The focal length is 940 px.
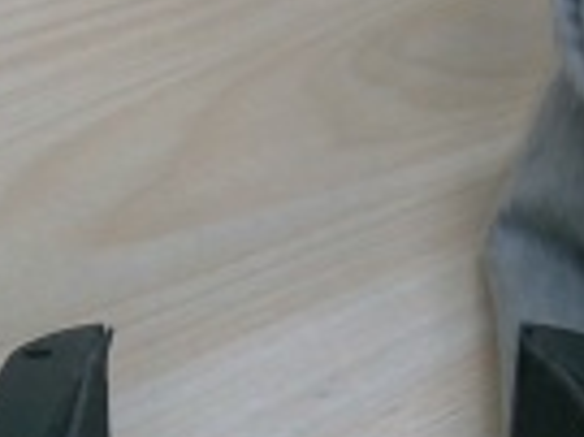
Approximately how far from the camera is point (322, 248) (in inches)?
7.15

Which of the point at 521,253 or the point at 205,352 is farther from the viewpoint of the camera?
the point at 521,253

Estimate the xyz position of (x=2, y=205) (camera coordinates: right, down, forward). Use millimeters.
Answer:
(-55, -2, 177)

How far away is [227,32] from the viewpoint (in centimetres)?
22.0

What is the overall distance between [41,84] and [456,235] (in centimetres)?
9.2

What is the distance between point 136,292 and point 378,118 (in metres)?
0.070

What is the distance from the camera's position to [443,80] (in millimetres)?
219

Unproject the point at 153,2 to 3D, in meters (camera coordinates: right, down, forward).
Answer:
(-0.032, -0.049, 0.223)

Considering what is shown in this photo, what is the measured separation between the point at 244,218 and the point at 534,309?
2.26 inches

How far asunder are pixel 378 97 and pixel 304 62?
0.061ft

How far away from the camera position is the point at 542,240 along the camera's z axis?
188mm

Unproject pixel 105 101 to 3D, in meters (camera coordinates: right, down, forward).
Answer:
(-0.039, -0.024, 0.199)

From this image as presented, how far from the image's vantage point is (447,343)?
17.1cm

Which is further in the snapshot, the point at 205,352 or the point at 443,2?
the point at 443,2

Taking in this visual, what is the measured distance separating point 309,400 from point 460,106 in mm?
86

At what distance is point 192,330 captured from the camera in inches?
6.49

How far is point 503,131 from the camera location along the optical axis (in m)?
0.211

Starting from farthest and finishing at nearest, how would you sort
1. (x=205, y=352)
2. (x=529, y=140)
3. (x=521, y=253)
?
1. (x=529, y=140)
2. (x=521, y=253)
3. (x=205, y=352)

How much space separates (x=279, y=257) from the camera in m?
0.178

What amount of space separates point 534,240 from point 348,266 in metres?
0.038

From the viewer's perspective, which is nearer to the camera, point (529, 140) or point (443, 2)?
point (529, 140)

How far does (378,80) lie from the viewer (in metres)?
0.216

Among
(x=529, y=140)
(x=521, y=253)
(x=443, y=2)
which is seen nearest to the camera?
(x=521, y=253)
